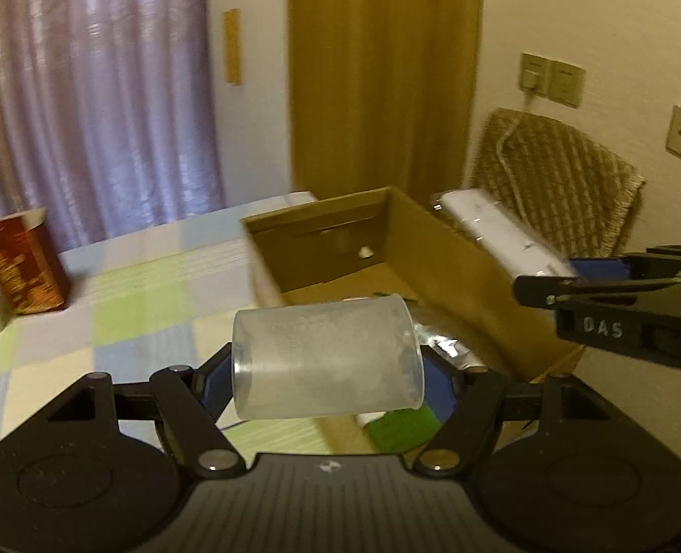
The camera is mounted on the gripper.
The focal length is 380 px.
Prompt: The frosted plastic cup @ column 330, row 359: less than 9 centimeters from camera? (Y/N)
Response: N

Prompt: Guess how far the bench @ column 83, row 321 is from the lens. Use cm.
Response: 45.1

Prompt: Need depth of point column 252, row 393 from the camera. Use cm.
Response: 12.6

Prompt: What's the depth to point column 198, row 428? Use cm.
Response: 7.0

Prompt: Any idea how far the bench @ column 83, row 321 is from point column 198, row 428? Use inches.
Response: 20.1

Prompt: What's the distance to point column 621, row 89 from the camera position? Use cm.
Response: 50.6

